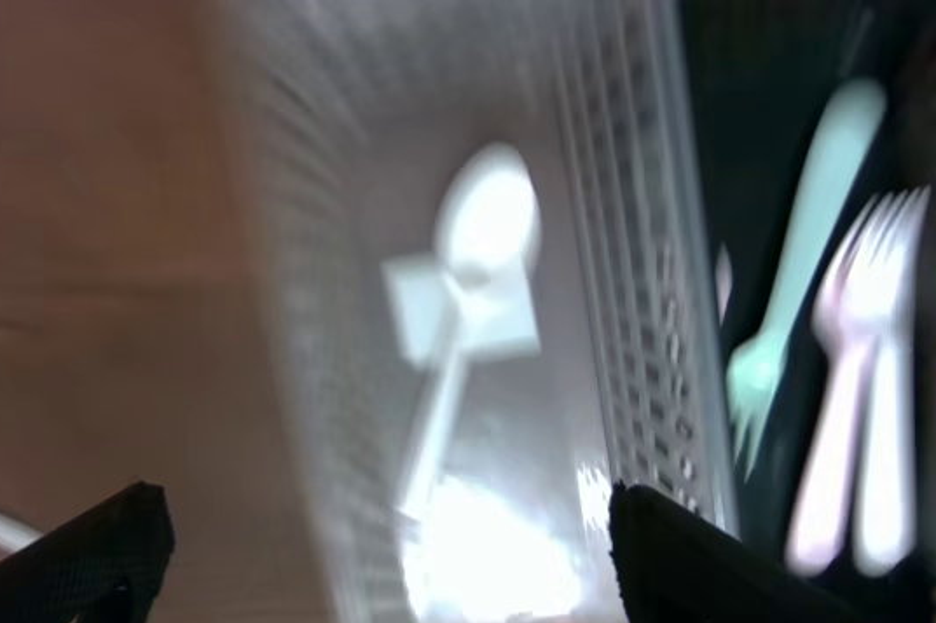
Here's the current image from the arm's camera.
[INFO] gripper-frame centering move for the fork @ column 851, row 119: 0.195 m to the right; 0.043 m up
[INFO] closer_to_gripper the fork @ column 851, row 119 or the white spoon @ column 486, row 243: The white spoon
